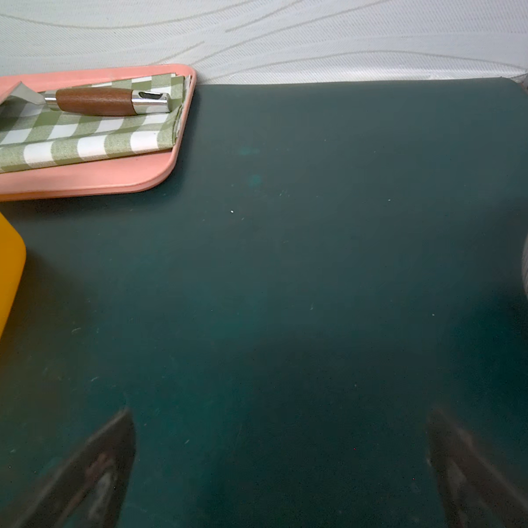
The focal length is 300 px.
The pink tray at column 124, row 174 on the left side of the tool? yep
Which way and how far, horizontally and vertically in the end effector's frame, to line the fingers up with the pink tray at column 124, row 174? left by 13.8cm, up by 3.1cm
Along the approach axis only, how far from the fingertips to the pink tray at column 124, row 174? about 21.2cm
